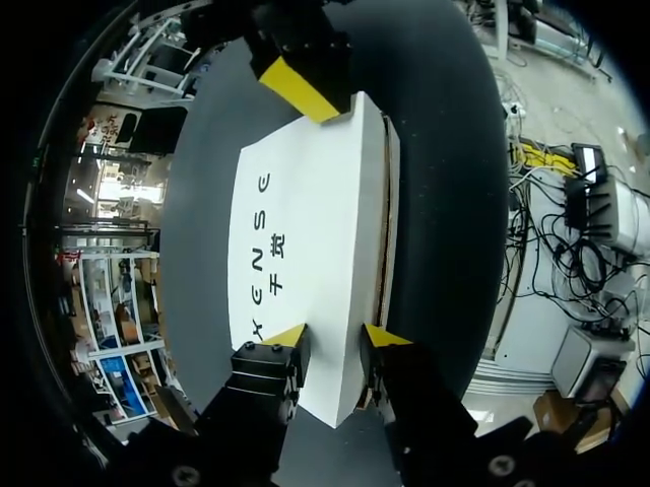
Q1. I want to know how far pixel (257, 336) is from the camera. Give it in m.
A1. It's about 0.151 meters away.

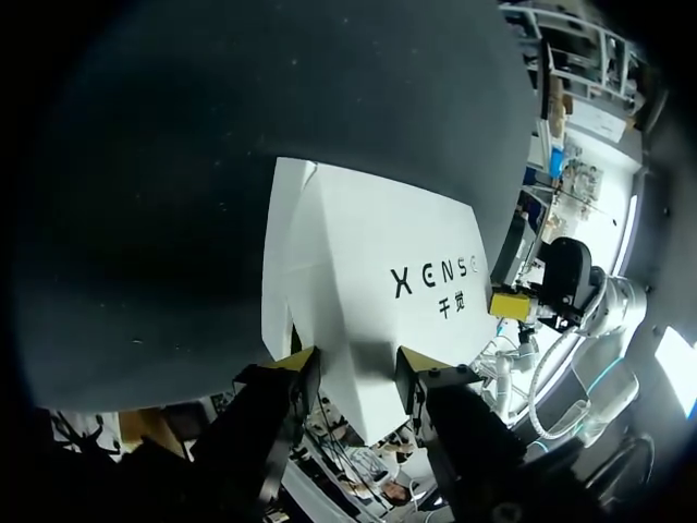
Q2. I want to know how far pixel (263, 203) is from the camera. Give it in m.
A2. It's about 0.128 meters away.

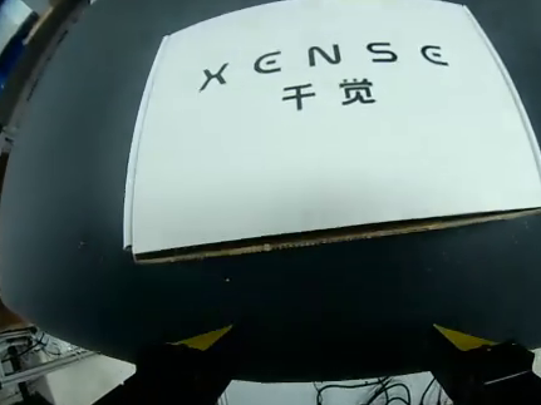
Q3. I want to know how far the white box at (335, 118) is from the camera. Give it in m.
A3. It's about 0.101 meters away.

